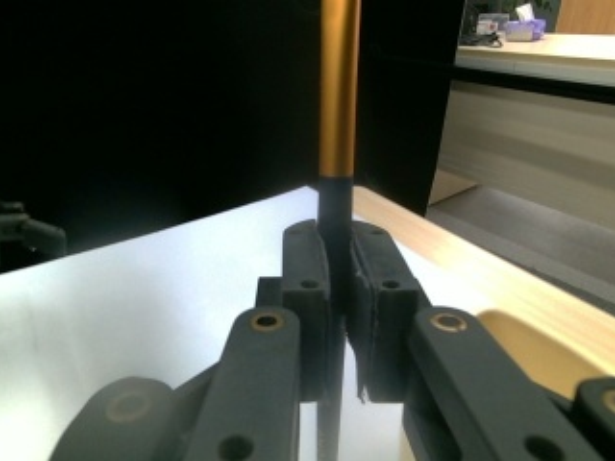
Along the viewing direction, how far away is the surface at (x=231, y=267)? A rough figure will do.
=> 19 in
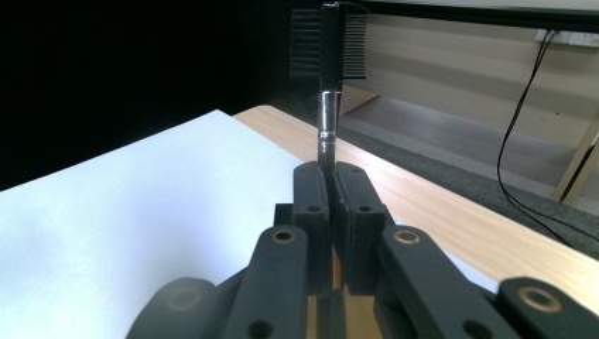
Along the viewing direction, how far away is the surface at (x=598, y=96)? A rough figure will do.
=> 38 in
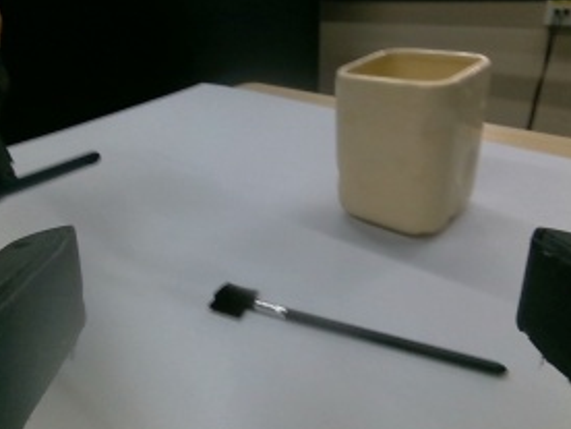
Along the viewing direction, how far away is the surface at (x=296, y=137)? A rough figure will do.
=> 20 in
